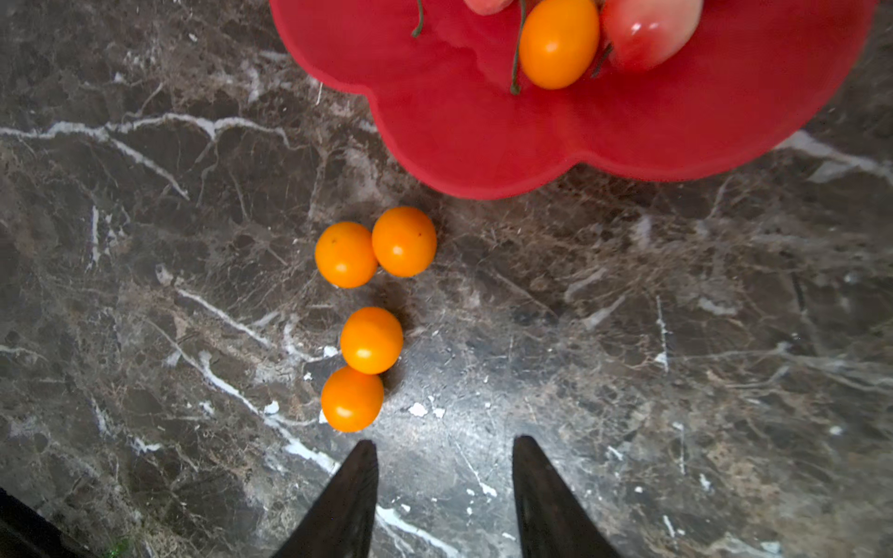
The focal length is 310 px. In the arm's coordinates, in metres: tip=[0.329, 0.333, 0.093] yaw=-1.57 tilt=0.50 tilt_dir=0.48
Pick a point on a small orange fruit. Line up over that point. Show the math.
Small orange fruit: at (404, 237)
Spot straight below the gripper: (482, 372)
Error right in the picture ~ -0.034 m
Error up in the picture ~ 0.067 m
Picture right, in the arm's axes = (cos(yaw), sin(yaw)) = (cos(-1.57), sin(-1.57)) = (0.001, -1.000)
Picture up, in the arm's axes = (-sin(yaw), cos(yaw)) = (1.000, 0.001)
Move = error right * picture right + error up * picture up = -0.034 * (0.001, -1.000) + 0.067 * (1.000, 0.001) = (0.067, 0.034) m
Goal = tip + move = (0.329, 0.333) + (0.067, 0.034) = (0.396, 0.367) m
Length of the move = sqrt(0.067**2 + 0.034**2) = 0.075 m
Lined up before moving (within 0.02 m)? 0.075 >= 0.02, so no
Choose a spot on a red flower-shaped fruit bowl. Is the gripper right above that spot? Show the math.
Red flower-shaped fruit bowl: at (680, 121)
Spot straight below the gripper: (482, 372)
Error right in the picture ~ 0.077 m
Error up in the picture ~ 0.105 m
Picture right, in the arm's axes = (cos(yaw), sin(yaw)) = (cos(-1.57), sin(-1.57)) = (0.001, -1.000)
Picture up, in the arm's axes = (-sin(yaw), cos(yaw)) = (1.000, 0.001)
Move = error right * picture right + error up * picture up = 0.077 * (0.001, -1.000) + 0.105 * (1.000, 0.001) = (0.105, -0.077) m
Goal = tip + move = (0.329, 0.333) + (0.105, -0.077) = (0.434, 0.256) m
Length of the move = sqrt(0.105**2 + (-0.077)**2) = 0.130 m
Lined up (within 0.02 m)? 0.130 >= 0.02, so no
